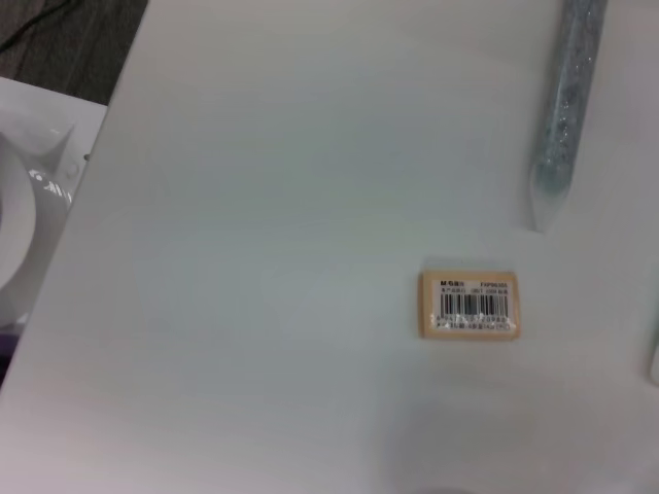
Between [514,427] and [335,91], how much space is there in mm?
134

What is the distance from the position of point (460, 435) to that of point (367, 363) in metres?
0.04

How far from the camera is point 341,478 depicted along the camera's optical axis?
20.1 cm

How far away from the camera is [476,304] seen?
0.673 feet

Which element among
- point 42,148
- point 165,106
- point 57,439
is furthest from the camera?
point 42,148

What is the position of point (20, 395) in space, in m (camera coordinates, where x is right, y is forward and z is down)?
(-0.101, 0.201, 0.047)

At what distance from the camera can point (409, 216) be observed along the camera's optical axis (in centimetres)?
22.2

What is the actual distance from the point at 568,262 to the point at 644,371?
44mm

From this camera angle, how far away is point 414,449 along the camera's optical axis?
20.4cm

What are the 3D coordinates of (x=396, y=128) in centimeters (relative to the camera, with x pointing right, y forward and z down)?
(2.2, 22.9, -4.4)

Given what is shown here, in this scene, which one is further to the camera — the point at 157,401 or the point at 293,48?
the point at 293,48

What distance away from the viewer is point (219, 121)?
0.23 meters

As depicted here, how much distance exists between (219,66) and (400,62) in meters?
0.07

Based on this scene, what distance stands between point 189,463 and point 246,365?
3.5 centimetres

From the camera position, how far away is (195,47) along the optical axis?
0.23 m

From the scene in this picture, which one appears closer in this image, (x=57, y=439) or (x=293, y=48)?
(x=57, y=439)

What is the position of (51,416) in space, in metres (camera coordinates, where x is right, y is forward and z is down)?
(-0.090, 0.200, 0.053)

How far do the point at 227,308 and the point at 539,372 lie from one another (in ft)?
0.35

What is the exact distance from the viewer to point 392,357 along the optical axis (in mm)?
210

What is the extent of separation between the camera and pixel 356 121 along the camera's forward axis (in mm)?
228

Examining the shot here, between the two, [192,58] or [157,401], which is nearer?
[157,401]

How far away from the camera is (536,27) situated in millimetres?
241

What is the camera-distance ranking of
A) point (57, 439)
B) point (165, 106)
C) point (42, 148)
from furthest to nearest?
point (42, 148) → point (165, 106) → point (57, 439)
